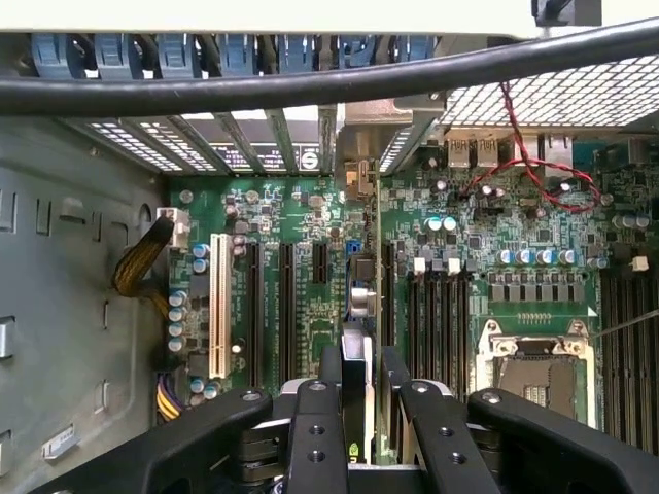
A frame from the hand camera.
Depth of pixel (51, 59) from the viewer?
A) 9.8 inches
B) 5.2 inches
B
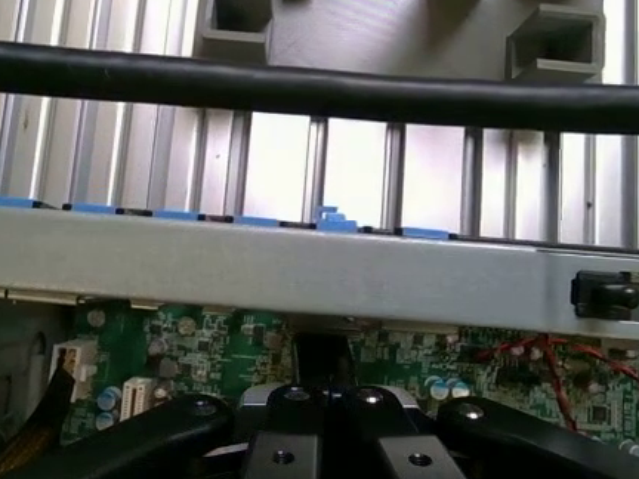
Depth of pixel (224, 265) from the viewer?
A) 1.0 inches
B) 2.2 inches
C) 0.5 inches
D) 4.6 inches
D
